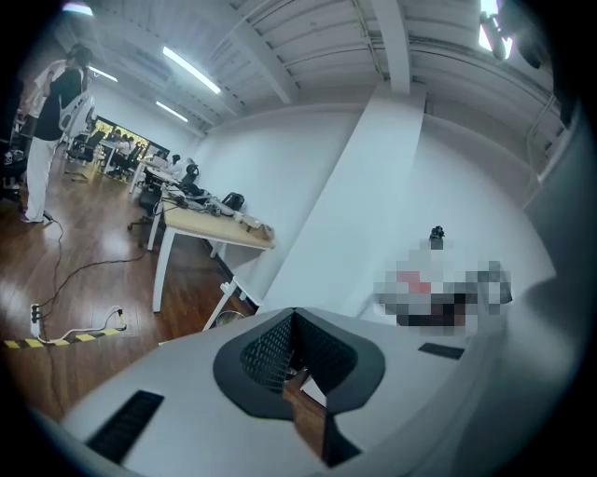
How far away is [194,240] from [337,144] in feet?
8.204

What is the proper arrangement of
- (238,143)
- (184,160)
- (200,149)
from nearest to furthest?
(184,160), (238,143), (200,149)

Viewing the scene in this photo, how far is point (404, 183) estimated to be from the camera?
2.463ft

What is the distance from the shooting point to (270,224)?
1.549 metres

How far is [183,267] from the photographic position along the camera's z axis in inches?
53.48

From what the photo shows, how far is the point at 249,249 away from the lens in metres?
1.638

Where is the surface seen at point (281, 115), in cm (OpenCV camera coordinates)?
(-23.3, -205.5, 197.9)

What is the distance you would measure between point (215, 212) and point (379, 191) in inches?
54.57

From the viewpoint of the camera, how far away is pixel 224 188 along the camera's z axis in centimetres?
225.9

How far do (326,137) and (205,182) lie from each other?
9.182ft

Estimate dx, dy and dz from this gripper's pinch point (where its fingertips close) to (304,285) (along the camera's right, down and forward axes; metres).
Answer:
(0.060, 0.309, 0.847)

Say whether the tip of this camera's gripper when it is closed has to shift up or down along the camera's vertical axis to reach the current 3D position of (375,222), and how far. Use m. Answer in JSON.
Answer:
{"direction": "up", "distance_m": 0.130}

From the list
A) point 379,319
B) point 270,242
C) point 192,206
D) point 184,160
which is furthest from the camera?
point 184,160

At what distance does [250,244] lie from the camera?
47.15 inches

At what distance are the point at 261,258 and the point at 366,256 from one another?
1.024 metres

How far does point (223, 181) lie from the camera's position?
7.695 feet

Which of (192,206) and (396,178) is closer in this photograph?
(396,178)

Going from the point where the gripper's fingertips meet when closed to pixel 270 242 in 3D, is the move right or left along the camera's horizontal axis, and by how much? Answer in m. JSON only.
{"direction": "left", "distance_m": 0.267}

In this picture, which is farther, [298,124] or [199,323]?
[298,124]

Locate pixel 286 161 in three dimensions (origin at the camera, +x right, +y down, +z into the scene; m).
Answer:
(-0.100, -0.913, 1.641)

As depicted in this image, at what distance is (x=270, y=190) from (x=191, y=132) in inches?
202.24

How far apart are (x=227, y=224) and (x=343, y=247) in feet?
3.335

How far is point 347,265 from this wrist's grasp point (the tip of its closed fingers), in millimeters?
816

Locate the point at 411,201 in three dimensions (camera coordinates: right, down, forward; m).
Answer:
(0.918, -0.258, 0.903)

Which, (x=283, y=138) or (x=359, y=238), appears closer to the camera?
(x=359, y=238)

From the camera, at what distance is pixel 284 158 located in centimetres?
167.8

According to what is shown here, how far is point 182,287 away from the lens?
110.6 centimetres
